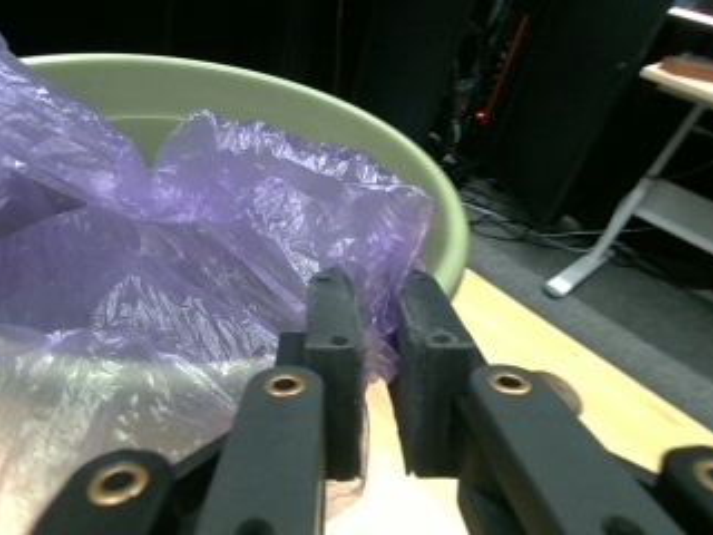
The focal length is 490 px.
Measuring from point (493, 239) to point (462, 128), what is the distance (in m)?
0.468

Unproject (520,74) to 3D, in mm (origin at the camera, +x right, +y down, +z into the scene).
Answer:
(615, -728, 1864)

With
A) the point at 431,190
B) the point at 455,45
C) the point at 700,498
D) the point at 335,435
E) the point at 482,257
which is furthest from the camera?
the point at 482,257

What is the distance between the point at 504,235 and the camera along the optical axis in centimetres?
193.0

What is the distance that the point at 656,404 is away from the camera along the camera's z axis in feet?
1.423

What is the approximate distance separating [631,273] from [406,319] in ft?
6.917

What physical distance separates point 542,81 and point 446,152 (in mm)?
410

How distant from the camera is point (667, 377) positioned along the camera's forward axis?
58.55 inches

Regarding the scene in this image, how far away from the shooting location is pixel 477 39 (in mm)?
1838

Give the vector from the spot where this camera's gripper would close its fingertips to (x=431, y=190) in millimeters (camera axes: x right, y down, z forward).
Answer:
(31, -40, 102)

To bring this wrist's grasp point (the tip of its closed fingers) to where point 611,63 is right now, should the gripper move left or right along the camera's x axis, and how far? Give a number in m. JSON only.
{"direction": "right", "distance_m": 0.746}

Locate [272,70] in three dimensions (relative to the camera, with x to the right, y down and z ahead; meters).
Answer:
(-0.269, -0.632, 1.534)

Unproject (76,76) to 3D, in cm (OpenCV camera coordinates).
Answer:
(-13.6, -9.3, 22.7)

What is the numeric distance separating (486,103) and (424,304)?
81.65 inches

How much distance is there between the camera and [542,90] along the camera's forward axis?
1745 millimetres

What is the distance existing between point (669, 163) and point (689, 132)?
17.7 centimetres

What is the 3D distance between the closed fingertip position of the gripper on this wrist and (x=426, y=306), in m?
0.022

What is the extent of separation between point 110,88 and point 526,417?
25.5cm

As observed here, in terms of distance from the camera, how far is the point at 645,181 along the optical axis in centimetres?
169.0

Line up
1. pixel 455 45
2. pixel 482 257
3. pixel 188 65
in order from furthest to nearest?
pixel 482 257, pixel 455 45, pixel 188 65

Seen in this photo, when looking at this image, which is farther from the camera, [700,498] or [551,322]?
[551,322]

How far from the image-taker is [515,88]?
1.885 meters

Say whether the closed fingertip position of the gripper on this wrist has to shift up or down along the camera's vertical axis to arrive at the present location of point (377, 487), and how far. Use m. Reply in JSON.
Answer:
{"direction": "down", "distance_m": 0.133}

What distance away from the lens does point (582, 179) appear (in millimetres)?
1716

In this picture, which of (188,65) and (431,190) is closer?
(431,190)

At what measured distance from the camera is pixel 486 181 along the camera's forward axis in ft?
7.194
